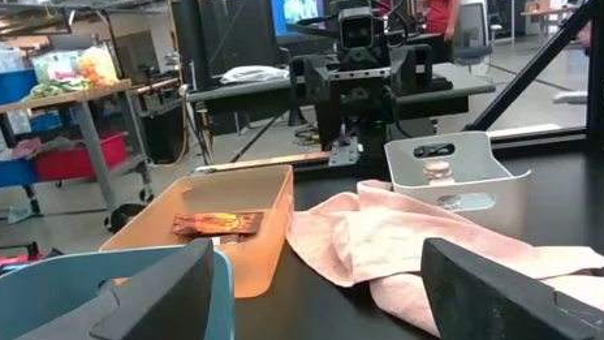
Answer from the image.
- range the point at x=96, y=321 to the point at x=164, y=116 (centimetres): 467.0
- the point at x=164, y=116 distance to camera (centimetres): 446.2
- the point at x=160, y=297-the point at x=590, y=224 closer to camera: point at x=160, y=297
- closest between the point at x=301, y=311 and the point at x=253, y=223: point at x=301, y=311
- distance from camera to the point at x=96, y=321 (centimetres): 6.1
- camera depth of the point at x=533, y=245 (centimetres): 44.9
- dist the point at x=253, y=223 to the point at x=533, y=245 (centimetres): 35.1
